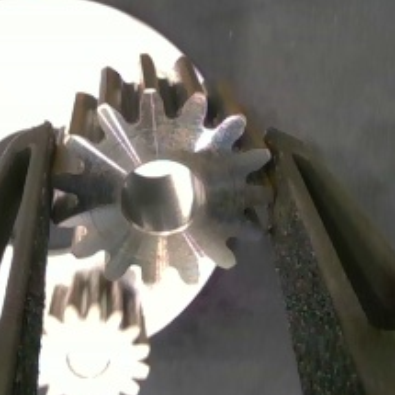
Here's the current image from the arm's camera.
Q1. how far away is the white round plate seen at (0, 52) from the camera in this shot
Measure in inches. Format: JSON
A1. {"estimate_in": 7.6}

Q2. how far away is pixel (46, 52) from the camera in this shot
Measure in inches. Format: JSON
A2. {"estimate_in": 7.7}

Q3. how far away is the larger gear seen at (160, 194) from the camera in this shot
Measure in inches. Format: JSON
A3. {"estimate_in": 4.4}

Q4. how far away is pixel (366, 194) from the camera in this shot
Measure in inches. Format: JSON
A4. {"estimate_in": 9.4}

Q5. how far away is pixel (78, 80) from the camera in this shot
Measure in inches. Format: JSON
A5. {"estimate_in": 7.9}

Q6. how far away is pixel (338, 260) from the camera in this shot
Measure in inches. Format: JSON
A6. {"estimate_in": 3.7}

